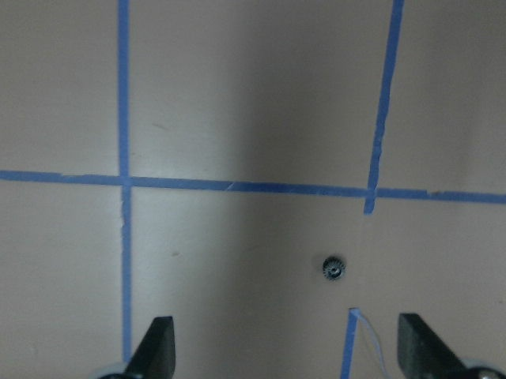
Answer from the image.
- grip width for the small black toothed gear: 0.022 m
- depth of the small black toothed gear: 0.359 m
